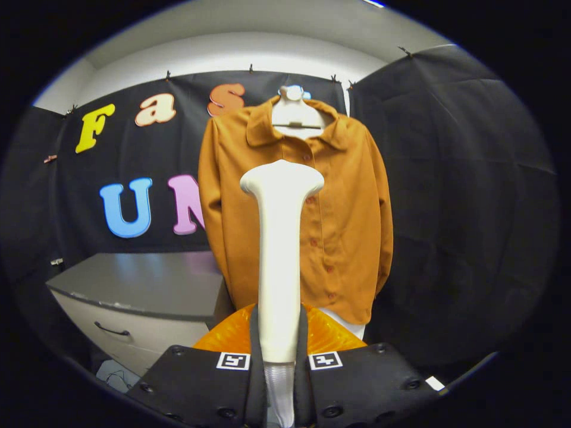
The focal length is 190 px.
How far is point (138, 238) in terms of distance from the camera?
743mm

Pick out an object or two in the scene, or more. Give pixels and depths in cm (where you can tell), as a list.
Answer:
- white hanger (295,113)
- orange button-up shirt (351,226): 42.8 cm
- garment steamer (279,249): 12.9 cm
- grey-topped cabinet (146,285): 30.2 cm

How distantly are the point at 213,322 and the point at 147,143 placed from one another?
947 mm

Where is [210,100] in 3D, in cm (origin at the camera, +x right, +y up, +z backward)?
(-38.4, 69.1, -80.0)

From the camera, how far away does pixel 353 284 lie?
43.4cm

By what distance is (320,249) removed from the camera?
0.414 m

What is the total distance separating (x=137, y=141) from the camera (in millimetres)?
691

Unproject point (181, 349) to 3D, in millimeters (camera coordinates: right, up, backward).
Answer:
(-47, -70, -57)

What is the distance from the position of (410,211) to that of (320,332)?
847mm

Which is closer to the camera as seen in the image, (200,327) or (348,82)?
(200,327)

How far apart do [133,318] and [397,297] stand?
101.2 cm

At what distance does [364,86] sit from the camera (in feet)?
2.981

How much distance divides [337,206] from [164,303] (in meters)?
0.407

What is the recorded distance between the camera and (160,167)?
75.9 centimetres

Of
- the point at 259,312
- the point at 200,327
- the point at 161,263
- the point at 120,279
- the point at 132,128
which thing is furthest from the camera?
the point at 132,128

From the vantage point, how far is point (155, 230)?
77.5 centimetres

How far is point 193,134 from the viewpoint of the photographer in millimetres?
801

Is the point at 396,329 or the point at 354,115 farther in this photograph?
the point at 354,115
